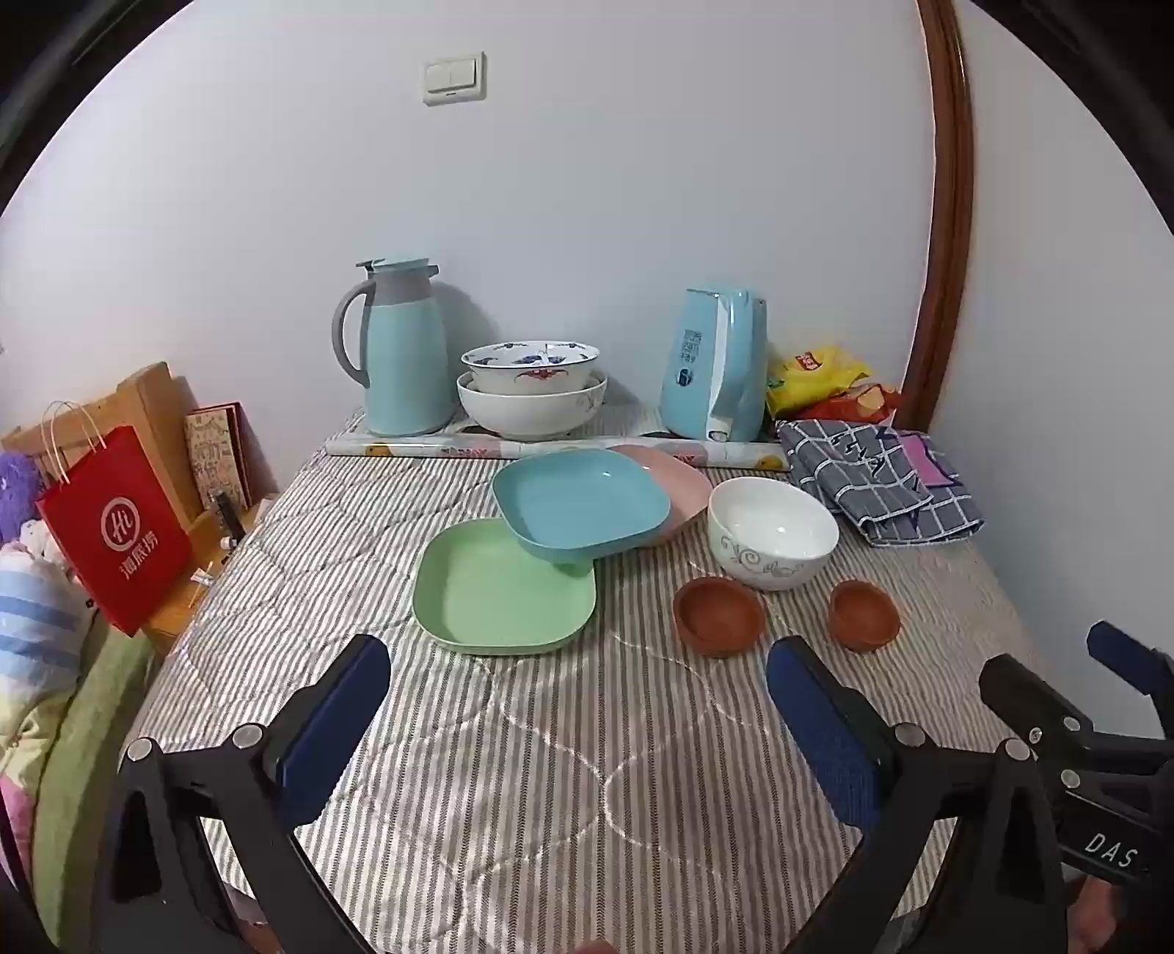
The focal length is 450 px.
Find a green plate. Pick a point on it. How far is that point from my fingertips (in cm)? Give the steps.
Where the fingertips would meet: pixel (579, 627), depth: about 13.1 cm
Green plate: pixel (483, 597), depth: about 36.7 cm
Ahead = object depth - fingertip depth = 36.7 - 13.1 = 23.6 cm
Right of the fingertips: about -8.1 cm
Down from the fingertips: about 3.8 cm
Straight-line distance = sqrt(ahead^2 + right^2 + down^2) = sqrt(23.6^2 + (-8.1)^2 + 3.8^2) = 25.2 cm
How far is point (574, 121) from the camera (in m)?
0.458
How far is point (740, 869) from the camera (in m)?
0.192
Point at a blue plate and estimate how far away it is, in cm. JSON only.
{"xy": [569, 505], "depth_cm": 41.7}
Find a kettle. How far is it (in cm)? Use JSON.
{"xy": [715, 379], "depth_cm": 51.5}
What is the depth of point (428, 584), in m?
0.358
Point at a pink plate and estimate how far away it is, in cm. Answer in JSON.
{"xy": [687, 488], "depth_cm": 47.7}
